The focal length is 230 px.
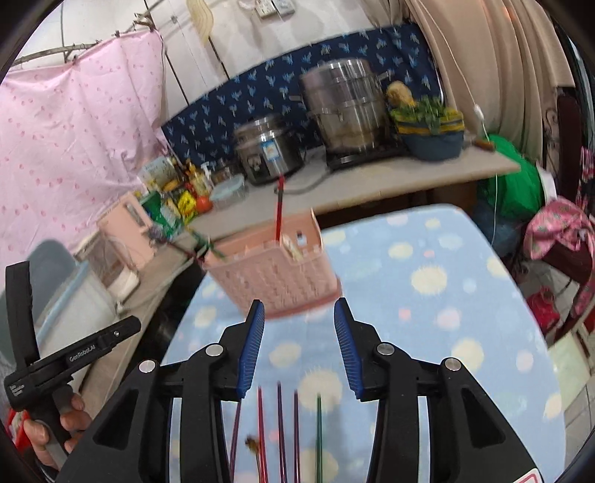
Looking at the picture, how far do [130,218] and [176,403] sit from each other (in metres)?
0.614

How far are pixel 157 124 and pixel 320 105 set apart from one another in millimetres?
937

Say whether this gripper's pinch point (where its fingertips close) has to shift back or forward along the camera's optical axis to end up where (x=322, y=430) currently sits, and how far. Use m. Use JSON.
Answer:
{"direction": "forward", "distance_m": 0.083}

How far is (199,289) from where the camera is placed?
0.558 m

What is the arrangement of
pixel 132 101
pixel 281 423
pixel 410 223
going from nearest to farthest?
pixel 281 423, pixel 410 223, pixel 132 101

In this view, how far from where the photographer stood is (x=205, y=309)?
0.483 metres

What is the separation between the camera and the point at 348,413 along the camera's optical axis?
219 millimetres

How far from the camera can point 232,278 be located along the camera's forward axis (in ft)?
1.107

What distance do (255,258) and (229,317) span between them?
190mm

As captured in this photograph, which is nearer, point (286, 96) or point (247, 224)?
point (247, 224)

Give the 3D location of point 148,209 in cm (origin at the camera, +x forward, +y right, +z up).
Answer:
(72.3, -56.7, 15.2)

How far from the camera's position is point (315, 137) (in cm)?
103.6

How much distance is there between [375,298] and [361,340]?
10.93 inches

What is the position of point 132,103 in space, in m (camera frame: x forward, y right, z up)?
(0.724, -0.811, 0.715)

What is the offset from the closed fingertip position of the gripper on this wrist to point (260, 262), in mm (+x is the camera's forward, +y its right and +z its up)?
(189, -55, 18)

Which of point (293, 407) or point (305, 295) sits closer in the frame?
point (293, 407)

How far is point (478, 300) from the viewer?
9.99 inches

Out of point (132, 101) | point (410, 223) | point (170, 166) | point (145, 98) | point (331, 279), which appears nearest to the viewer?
point (331, 279)

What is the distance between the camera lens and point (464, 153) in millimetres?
567

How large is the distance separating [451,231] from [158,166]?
128.4cm

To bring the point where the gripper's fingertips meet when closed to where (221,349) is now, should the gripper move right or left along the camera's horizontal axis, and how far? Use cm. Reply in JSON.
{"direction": "left", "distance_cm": 2.9}

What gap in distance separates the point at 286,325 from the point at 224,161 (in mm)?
943

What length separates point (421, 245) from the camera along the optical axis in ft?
1.271

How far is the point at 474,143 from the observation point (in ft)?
1.901

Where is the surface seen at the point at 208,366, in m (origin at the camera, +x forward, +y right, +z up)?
(0.066, -0.030, -0.039)

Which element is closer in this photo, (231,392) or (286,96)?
(231,392)

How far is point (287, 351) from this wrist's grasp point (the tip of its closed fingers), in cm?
23.0
